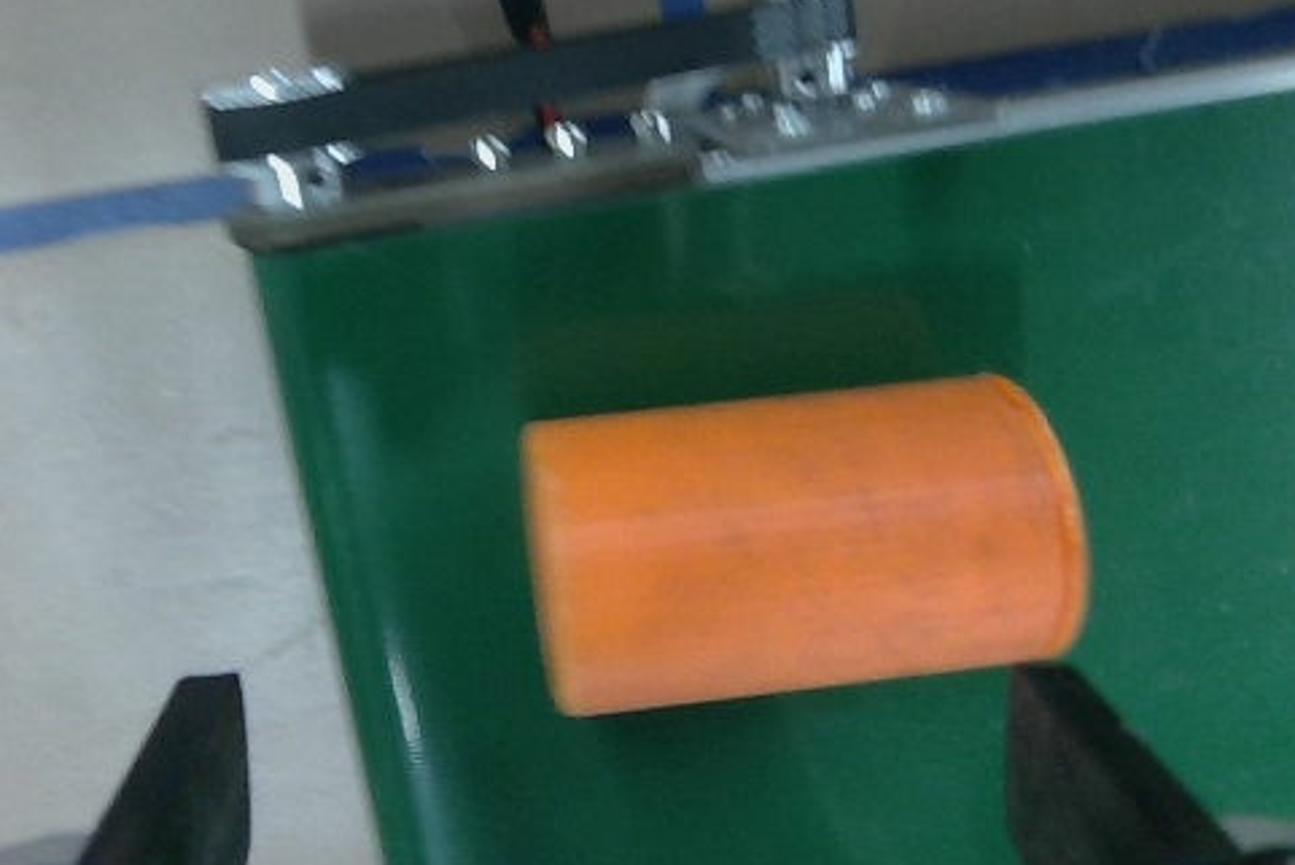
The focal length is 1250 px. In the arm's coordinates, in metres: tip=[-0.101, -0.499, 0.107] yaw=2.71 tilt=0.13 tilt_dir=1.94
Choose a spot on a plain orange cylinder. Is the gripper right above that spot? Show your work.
Plain orange cylinder: at (862, 534)
Spot straight below the gripper: (578, 571)
Offset right in the image ≈ 0.045 m
Offset up in the image ≈ 0.003 m
Image right, in the arm's axes = (cos(yaw), sin(yaw)) = (cos(2.71), sin(2.71)) = (-0.908, 0.418)
Image up, in the arm's axes = (-sin(yaw), cos(yaw)) = (-0.418, -0.908)
Move = offset right × image right + offset up × image up = 0.045 × (-0.908, 0.418) + 0.003 × (-0.418, -0.908) = (-0.042, 0.016) m
Goal = tip + move = (-0.101, -0.499) + (-0.042, 0.016) = (-0.143, -0.483) m
Length of the move = √((-0.042)² + 0.016²) = 0.045 m
Lined up (within 0.02 m)? 0.045 ≥ 0.02, so no
